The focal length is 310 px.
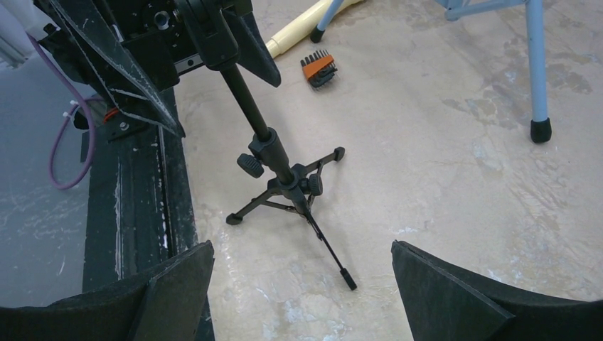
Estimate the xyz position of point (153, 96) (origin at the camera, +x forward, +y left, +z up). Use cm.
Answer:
(22.3, 11.2, 5.6)

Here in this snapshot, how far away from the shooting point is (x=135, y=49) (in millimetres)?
250

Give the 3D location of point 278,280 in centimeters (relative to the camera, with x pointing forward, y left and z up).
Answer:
(33.9, 3.1, -11.8)

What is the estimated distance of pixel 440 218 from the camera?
33.7 centimetres

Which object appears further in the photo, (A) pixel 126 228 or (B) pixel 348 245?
(A) pixel 126 228

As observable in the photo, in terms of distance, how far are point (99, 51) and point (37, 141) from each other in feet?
1.515

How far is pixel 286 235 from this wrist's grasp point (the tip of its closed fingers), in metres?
0.221

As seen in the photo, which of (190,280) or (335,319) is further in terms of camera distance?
(335,319)

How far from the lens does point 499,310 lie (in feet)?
0.217

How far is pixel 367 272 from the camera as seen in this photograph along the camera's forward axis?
325 mm

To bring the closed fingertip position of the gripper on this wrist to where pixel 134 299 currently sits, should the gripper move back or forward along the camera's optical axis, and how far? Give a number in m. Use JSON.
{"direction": "back", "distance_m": 0.068}

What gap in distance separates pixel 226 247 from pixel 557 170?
0.387 metres

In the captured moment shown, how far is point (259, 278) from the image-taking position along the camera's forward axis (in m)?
0.345

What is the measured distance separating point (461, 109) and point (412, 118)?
63 millimetres

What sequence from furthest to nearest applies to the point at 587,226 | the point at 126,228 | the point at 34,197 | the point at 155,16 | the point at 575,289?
the point at 34,197 → the point at 126,228 → the point at 587,226 → the point at 575,289 → the point at 155,16

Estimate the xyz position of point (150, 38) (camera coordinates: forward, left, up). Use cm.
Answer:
(25.7, 13.1, 11.4)

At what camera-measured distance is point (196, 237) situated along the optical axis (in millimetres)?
388

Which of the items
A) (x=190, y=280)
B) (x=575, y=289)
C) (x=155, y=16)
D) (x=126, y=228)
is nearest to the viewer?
(x=190, y=280)

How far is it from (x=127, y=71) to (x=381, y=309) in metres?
0.302

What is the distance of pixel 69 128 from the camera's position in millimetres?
534

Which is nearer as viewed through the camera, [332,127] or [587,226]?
[587,226]

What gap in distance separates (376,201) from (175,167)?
0.292m

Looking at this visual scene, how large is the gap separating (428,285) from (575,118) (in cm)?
39.5

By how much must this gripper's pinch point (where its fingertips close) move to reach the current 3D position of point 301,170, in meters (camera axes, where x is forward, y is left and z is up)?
(0.127, 0.002, 0.039)

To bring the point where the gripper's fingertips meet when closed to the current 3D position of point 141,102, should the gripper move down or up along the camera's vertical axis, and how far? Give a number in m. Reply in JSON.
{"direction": "up", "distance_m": 0.095}

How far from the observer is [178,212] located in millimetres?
413

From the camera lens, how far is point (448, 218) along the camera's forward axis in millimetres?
335
